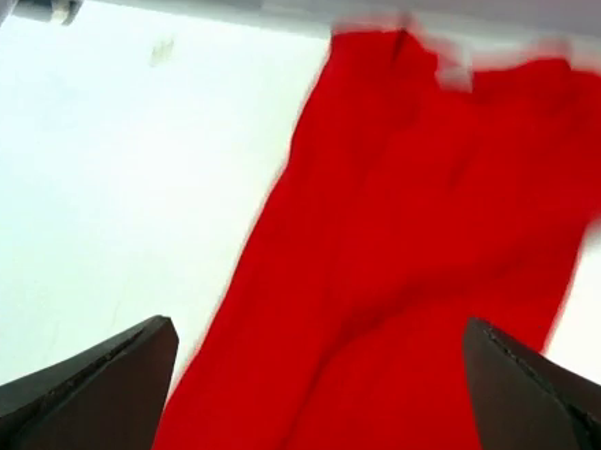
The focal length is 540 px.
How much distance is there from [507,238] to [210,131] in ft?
0.932

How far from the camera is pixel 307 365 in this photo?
1.259 ft

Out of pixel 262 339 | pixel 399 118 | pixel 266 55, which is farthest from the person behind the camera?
pixel 266 55

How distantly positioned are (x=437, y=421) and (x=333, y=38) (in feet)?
1.100

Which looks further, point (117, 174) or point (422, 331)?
point (117, 174)

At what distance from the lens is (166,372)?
143 mm

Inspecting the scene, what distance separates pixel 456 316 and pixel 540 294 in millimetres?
57

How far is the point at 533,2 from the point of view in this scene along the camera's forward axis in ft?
1.271

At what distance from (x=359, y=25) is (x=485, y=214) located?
0.713ft

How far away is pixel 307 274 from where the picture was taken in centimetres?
41.3

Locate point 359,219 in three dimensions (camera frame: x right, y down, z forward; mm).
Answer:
(46, -4, 416)

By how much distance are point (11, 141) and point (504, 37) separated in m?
0.512

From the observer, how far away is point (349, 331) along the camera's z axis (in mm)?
381

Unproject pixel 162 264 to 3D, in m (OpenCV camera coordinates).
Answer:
(-0.119, 0.035, 0.472)

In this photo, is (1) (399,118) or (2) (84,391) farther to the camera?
(1) (399,118)

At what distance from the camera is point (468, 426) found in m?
0.327

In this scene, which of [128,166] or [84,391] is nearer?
[84,391]

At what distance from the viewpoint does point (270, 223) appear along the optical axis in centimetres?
44.5

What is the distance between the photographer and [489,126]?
0.407 meters

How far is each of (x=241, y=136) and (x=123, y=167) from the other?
0.410 feet

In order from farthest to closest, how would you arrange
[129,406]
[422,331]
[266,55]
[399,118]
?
[266,55] → [399,118] → [422,331] → [129,406]

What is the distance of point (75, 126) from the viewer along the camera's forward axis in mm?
580

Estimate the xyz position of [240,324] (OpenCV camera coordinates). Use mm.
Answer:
(-47, 78, 418)
